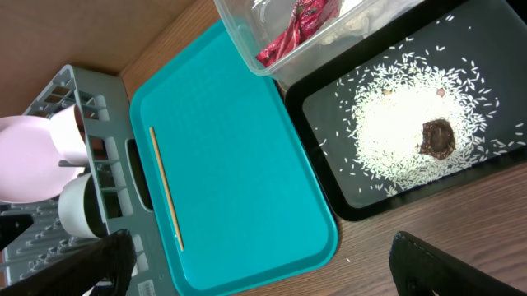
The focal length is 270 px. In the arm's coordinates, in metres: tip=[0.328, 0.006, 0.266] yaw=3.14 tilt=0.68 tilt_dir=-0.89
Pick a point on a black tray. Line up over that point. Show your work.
Black tray: pixel (486, 15)
Spot straight below the gripper: (360, 191)
Error right in the picture ≈ 0.135 m
Error up in the picture ≈ 0.195 m
Picture right, in the arm's axes = (cos(yaw), sin(yaw)) = (cos(3.14), sin(3.14)) = (-1.000, 0.002)
Picture up, in the arm's axes = (-sin(yaw), cos(yaw)) = (-0.002, -1.000)
Move = error right × picture right + error up × picture up = 0.135 × (-1.000, 0.002) + 0.195 × (-0.002, -1.000) = (-0.135, -0.195) m
Goal = tip + move = (0.328, 0.006) + (-0.135, -0.195) = (0.193, -0.189) m
Length of the move = √((-0.135)² + (-0.195)²) = 0.237 m
Lined up before the move (within 0.02 m)? 0.237 ≥ 0.02, so no
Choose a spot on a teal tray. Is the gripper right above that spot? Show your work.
Teal tray: pixel (257, 222)
Spot straight below the gripper: (360, 191)
Error right in the picture ≈ -0.148 m
Error up in the picture ≈ -0.053 m
Picture right, in the arm's axes = (cos(yaw), sin(yaw)) = (cos(3.14), sin(3.14)) = (-1.000, 0.002)
Picture up, in the arm's axes = (-sin(yaw), cos(yaw)) = (-0.002, -1.000)
Move = error right × picture right + error up × picture up = -0.148 × (-1.000, 0.002) + (-0.053) × (-0.002, -1.000) = (0.148, 0.053) m
Goal = tip + move = (0.328, 0.006) + (0.148, 0.053) = (0.476, 0.059) m
Length of the move = √(0.148² + 0.053²) = 0.157 m
Lined up (within 0.02 m)? 0.157 ≥ 0.02, so no
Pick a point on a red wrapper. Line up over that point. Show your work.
Red wrapper: pixel (319, 13)
Spot straight below the gripper: (360, 191)
Error right in the picture ≈ -0.034 m
Error up in the picture ≈ 0.213 m
Picture right, in the arm's axes = (cos(yaw), sin(yaw)) = (cos(3.14), sin(3.14)) = (-1.000, 0.002)
Picture up, in the arm's axes = (-sin(yaw), cos(yaw)) = (-0.002, -1.000)
Move = error right × picture right + error up × picture up = -0.034 × (-1.000, 0.002) + 0.213 × (-0.002, -1.000) = (0.034, -0.213) m
Goal = tip + move = (0.328, 0.006) + (0.034, -0.213) = (0.362, -0.207) m
Length of the move = √(0.034² + (-0.213)²) = 0.216 m
Lined up before the move (within 0.02 m)? 0.216 ≥ 0.02, so no
